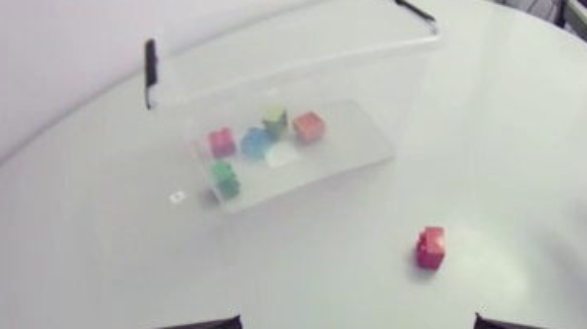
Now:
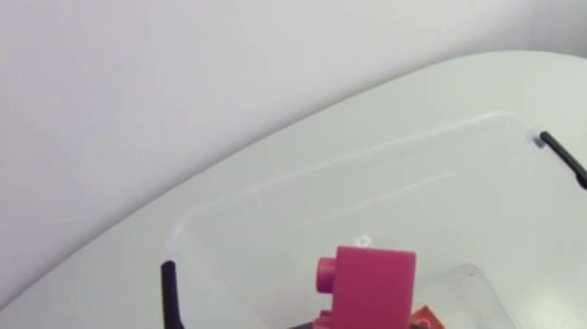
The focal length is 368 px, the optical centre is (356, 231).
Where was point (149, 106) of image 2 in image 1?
[127, 8]
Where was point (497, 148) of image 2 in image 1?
[357, 3]
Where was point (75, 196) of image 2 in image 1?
[57, 78]
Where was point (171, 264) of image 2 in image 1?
[155, 39]
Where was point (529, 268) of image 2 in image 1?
[396, 103]
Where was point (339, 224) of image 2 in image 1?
[255, 43]
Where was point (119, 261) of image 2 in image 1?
[87, 124]
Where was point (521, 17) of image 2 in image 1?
out of view
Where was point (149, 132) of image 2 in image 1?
[123, 29]
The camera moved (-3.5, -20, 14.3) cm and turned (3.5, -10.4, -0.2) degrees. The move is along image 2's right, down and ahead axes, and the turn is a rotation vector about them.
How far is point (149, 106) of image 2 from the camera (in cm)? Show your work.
Same point in image 1: (127, 8)
Lens distortion: too large to triangulate
Depth by eye ≈ 42.7 cm
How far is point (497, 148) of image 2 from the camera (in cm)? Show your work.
Same point in image 1: (357, 3)
Lens distortion: too large to triangulate
Depth by eye ≈ 27.5 cm
